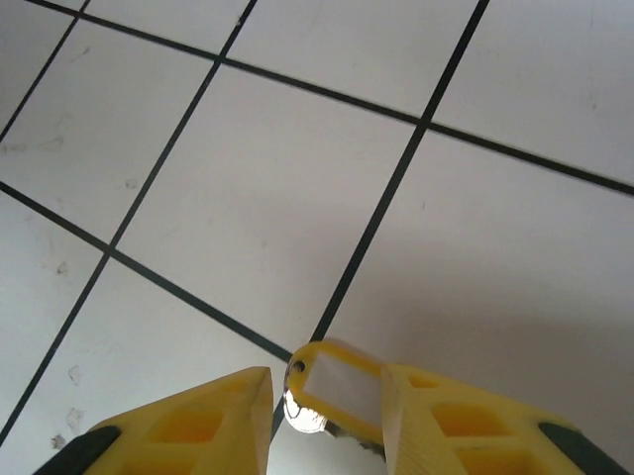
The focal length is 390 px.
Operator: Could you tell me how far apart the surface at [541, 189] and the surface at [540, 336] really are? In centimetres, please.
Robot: Approximately 4.9 centimetres.
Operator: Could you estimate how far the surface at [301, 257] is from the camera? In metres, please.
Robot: It's about 0.147 metres away.
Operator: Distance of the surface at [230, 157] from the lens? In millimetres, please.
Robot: It's about 166 millimetres away.
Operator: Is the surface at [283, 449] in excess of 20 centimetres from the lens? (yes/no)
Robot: No
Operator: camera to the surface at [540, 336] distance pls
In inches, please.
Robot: It's 4.8 inches away.
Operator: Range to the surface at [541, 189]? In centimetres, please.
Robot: It's about 13.2 centimetres away.
